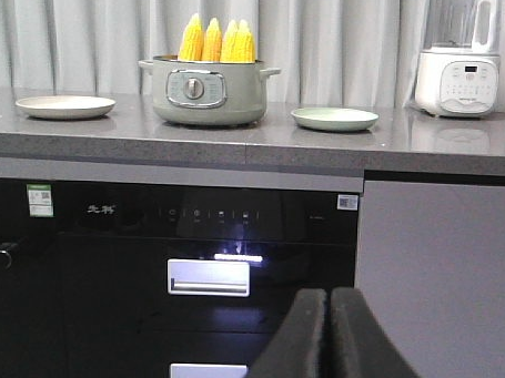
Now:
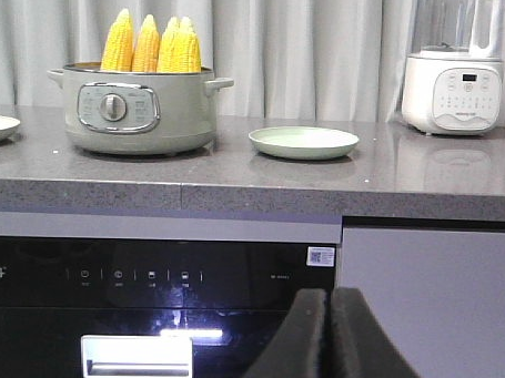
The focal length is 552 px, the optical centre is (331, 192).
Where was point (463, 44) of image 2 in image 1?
[467, 41]
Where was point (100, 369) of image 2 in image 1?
[180, 286]
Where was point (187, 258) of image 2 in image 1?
[247, 201]
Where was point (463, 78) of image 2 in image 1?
[465, 69]
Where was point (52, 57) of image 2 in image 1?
[127, 52]
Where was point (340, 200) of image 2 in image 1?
[362, 157]
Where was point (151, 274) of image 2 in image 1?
[221, 213]
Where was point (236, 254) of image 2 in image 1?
[284, 199]
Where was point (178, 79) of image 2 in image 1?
[239, 67]
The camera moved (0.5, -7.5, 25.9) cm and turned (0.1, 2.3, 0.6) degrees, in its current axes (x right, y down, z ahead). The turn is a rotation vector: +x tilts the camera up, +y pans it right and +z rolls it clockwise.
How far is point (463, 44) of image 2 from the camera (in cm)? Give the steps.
Same point in image 1: (467, 41)
Lens distortion: small
Corrected for the turn = (467, 41) rotated by (-0.1, -2.3, -0.6) degrees = (442, 42)
Disparity in x = 442 - 463 = -21 px
Pixels from centre = 442 - 331 = 111 px
Depth = (focal length * move right - pixels from centre * move ahead) / disparity = (552 * 0.5 - 111 * 25.9) / (-21) = (276 - 2874.9) / (-21) = -2598.9 / (-21) = 123.8 cm
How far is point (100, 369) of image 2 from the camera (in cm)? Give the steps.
Same point in image 1: (180, 286)
Lens distortion: small
Corrected for the turn = (180, 286) rotated by (-0.1, -2.3, -0.6) degrees = (157, 290)
Disparity in y = 290 - 369 = -79 px
Pixels from centre = 290 - 192 = 98 px
Depth = (focal length * move down - pixels from centre * move ahead) / disparity = (552 * (-7.5) - 98 * 25.9) / (-79) = (-4140 - 2538.2) / (-79) = -6678.2 / (-79) = 84.5 cm
